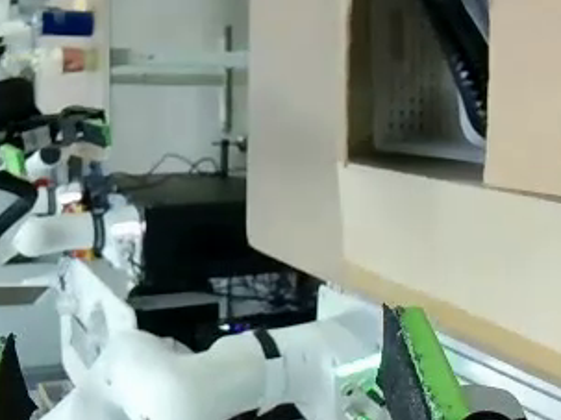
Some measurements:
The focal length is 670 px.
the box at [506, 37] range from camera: 45.1 centimeters
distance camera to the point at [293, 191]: 93.6 centimeters
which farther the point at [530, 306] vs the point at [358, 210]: The point at [358, 210]
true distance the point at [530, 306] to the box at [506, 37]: 18.7 centimeters
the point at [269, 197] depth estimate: 99.9 centimeters
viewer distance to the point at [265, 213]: 100.9 centimeters
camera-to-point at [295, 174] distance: 93.4 centimeters
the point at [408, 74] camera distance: 63.6 centimeters
